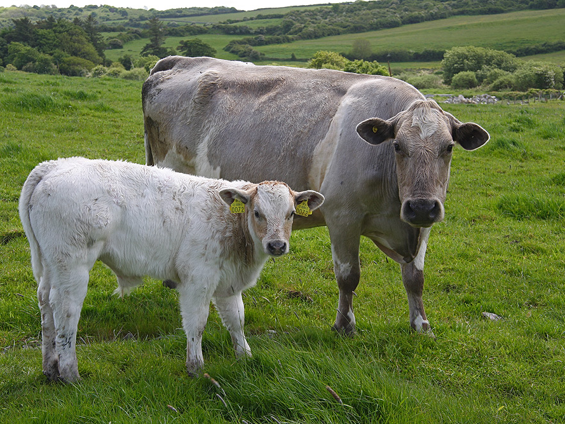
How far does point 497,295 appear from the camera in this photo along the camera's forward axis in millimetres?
6557

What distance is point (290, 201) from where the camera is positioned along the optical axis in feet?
15.2

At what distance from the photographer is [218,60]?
826 cm

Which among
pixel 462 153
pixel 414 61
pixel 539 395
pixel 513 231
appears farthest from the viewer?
pixel 414 61

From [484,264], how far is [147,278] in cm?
487

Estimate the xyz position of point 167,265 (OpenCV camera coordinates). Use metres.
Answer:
(-1.08, 0.50, 4.75)

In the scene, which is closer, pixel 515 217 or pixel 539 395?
pixel 539 395

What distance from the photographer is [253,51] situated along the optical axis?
73.8 meters

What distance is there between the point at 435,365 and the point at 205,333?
228 cm

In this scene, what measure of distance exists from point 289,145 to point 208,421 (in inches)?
140

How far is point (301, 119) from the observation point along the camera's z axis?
6.28m

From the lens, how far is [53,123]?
1422 cm

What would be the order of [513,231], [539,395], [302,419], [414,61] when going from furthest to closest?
[414,61] > [513,231] > [539,395] > [302,419]

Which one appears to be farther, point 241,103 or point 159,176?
point 241,103

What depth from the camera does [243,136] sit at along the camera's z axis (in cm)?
677

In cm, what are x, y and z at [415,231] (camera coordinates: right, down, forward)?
(139, 20, 535)

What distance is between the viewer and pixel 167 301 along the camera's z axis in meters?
6.28

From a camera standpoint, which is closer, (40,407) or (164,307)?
(40,407)

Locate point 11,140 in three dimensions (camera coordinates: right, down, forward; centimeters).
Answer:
(-629, -165, 1160)

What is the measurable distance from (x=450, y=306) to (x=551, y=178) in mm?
6244

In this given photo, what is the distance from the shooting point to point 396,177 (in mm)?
5187

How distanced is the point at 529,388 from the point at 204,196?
3405 mm

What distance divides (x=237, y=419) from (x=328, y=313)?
8.60 ft
